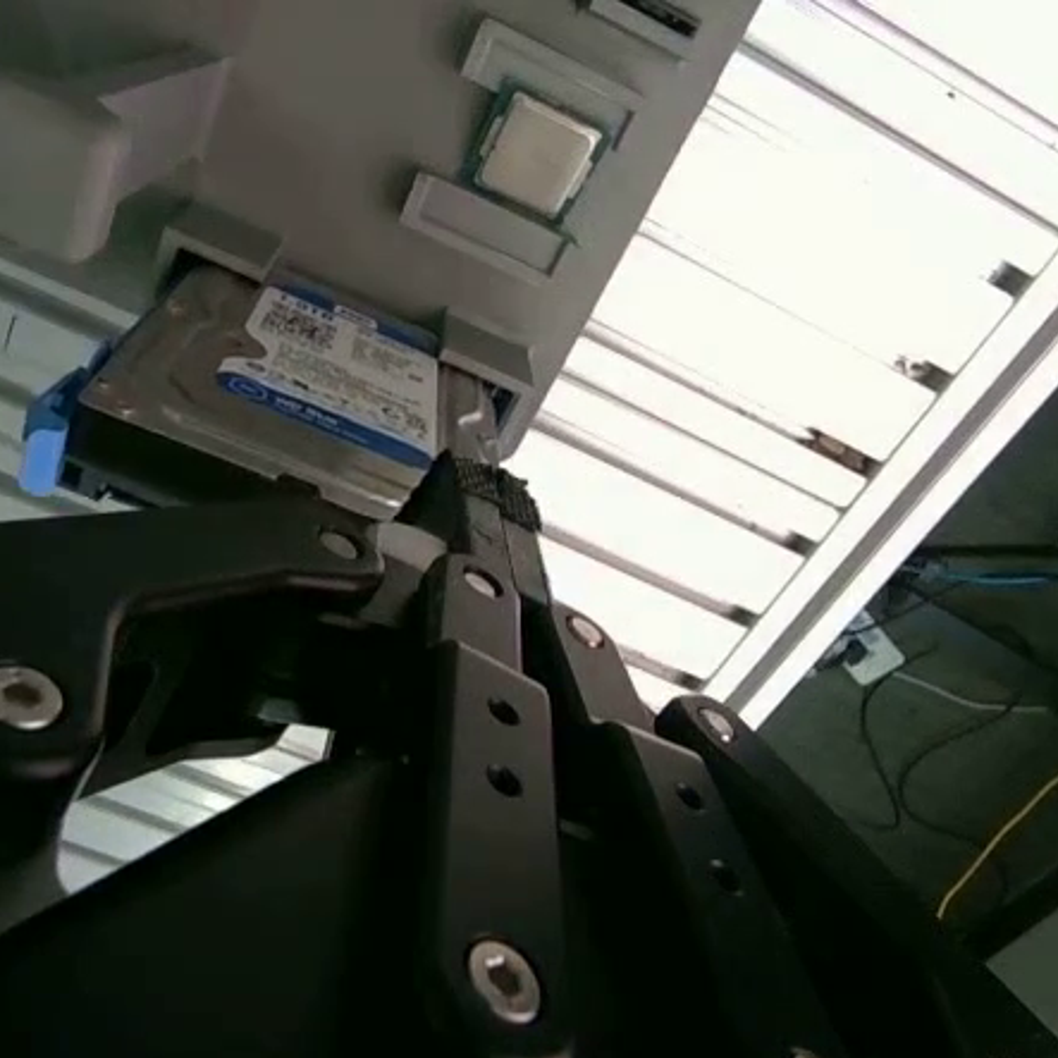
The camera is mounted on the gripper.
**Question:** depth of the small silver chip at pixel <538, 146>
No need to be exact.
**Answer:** Around 30 centimeters.

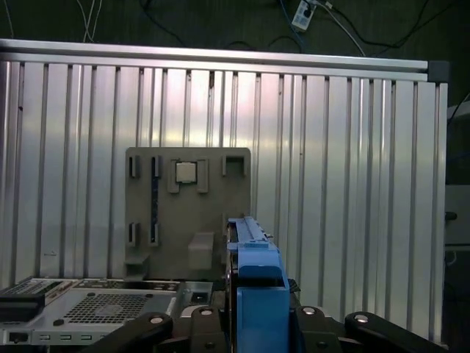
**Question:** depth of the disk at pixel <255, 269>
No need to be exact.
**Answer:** Around 12 centimeters.

